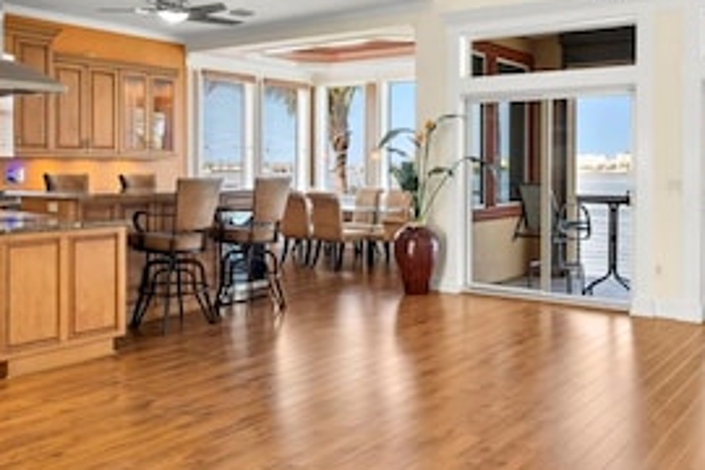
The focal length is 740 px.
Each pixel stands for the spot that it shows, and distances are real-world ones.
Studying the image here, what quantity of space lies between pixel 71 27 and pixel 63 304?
498cm

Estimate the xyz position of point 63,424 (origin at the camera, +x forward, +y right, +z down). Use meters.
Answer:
(3.86, -1.36, 0.90)

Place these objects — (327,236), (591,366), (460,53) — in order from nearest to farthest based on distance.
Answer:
1. (591,366)
2. (460,53)
3. (327,236)

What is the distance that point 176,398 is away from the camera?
4.21 meters

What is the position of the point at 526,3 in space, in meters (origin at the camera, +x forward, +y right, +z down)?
(6.51, 1.60, -2.12)

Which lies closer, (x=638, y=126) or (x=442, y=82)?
(x=638, y=126)

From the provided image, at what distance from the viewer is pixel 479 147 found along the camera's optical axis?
7.39 m

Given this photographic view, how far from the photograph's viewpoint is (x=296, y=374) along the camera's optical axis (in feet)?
15.2

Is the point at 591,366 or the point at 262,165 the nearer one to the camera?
the point at 591,366

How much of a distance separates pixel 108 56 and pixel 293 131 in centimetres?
332

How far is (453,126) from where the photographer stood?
730 centimetres

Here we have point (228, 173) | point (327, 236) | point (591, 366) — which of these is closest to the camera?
point (591, 366)

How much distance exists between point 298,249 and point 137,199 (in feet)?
15.8

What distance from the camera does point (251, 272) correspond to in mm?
7360

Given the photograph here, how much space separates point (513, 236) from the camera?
7636 mm

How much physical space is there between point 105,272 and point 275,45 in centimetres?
505

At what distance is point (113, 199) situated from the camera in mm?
6009

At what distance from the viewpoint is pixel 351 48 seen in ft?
36.3

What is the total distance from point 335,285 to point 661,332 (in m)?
3.55

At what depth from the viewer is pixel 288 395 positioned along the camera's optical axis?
13.8 feet

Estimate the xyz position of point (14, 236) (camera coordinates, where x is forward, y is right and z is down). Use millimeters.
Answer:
(4617, -1938, -15)

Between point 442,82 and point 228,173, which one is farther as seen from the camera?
point 228,173

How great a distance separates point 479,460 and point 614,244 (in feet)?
14.0
